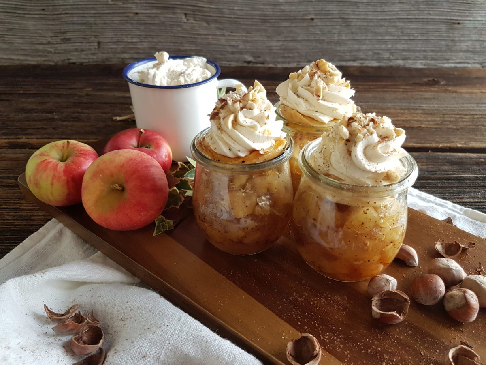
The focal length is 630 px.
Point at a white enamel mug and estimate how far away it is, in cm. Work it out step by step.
Location: (175, 105)
Edges: (131, 101), (245, 89)
Span in the image = sqrt((245 - 131)^2 + (101 - 89)^2) = 115 px
Physical span ≈ 10.4 cm
Depth = focal length * physical span / span in the image = 630 * 10.4 / 115 = 57.0 cm
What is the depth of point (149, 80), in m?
0.565
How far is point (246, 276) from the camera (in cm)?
45.3
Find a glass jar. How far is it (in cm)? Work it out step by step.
Location: (348, 222)
Edges: (292, 216), (406, 226)
Span in the image = sqrt((406 - 292)^2 + (226 - 216)^2) = 114 px
Physical span ≈ 7.6 cm
Depth = focal length * physical span / span in the image = 630 * 7.6 / 114 = 42.0 cm
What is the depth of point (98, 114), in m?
0.775
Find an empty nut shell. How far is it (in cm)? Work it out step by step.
Location: (390, 306)
Edges: (371, 309), (410, 302)
Span in the image = sqrt((410 - 371)^2 + (309 - 302)^2) = 40 px
Physical span ≈ 2.6 cm
Depth = focal length * physical span / span in the image = 630 * 2.6 / 40 = 41.0 cm
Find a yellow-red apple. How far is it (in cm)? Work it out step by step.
Location: (124, 190)
Edges: (82, 198), (166, 181)
Span in the image = sqrt((166 - 82)^2 + (198 - 181)^2) = 86 px
Physical span ≈ 6.5 cm
Depth = focal length * physical span / span in the image = 630 * 6.5 / 86 = 47.6 cm
